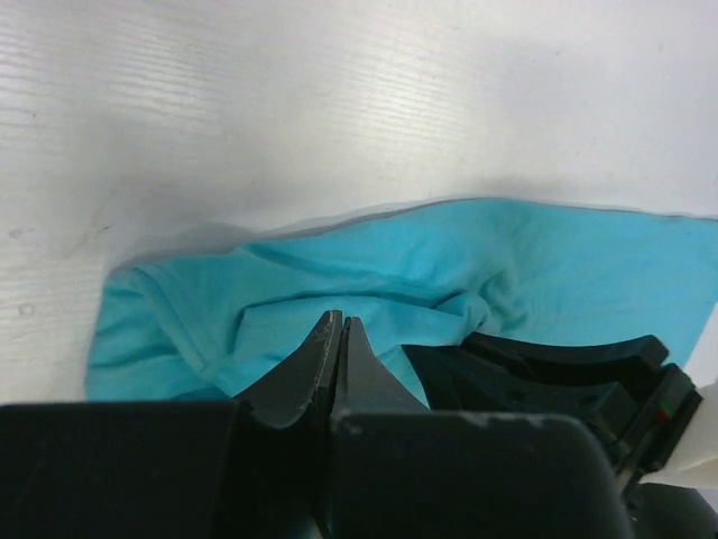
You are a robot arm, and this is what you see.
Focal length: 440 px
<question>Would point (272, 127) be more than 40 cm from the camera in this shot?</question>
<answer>no</answer>
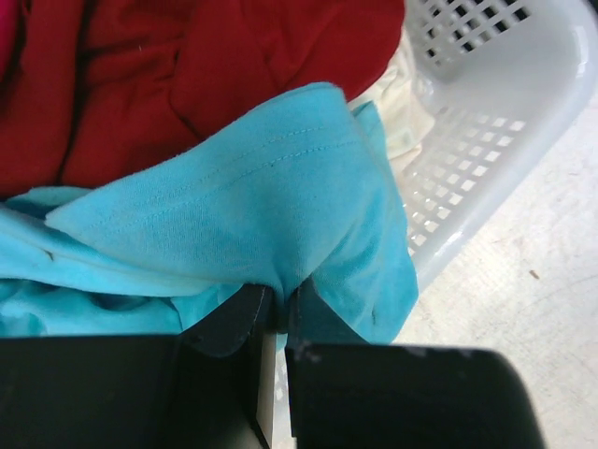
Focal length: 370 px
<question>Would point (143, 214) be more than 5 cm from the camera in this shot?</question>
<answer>yes</answer>
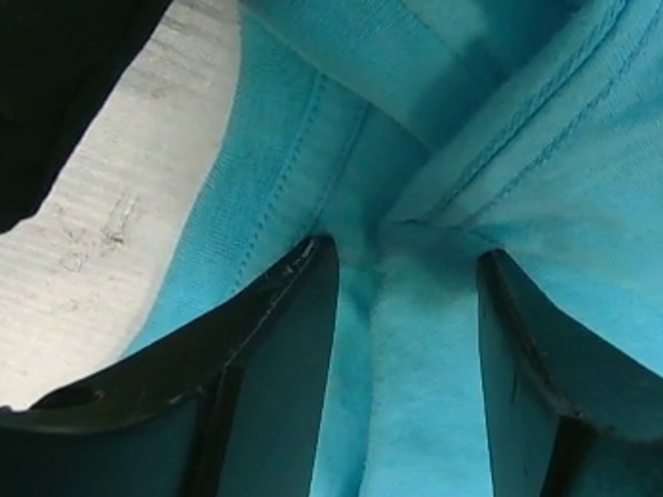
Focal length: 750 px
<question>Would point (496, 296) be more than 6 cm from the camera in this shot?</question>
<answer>yes</answer>
